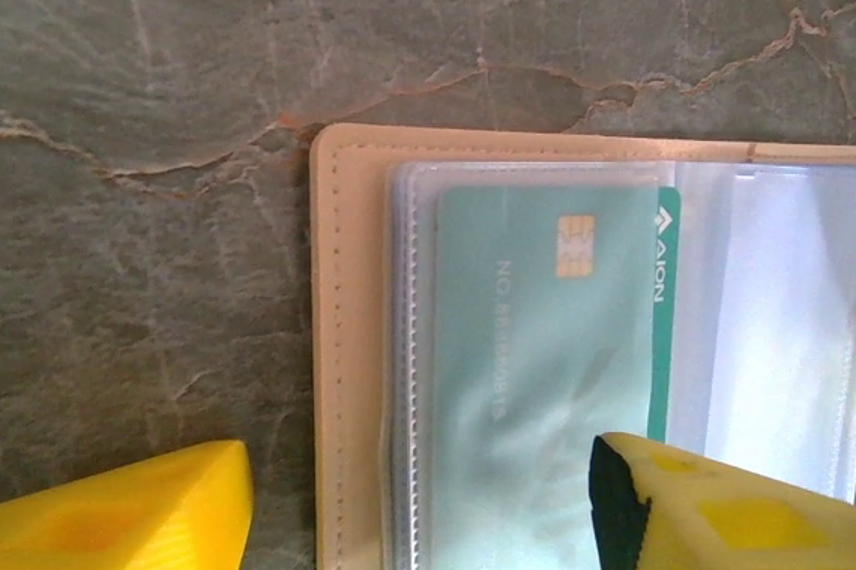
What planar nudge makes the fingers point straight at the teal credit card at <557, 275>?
Right by 1.0 in, up by 0.9 in.
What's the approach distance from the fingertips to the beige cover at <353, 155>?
About 0.9 in.
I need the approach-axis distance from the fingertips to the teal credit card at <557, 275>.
About 0.9 in.
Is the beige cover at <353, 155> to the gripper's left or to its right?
Left.
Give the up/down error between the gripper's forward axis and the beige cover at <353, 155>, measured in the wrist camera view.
Up by 1.7 in.
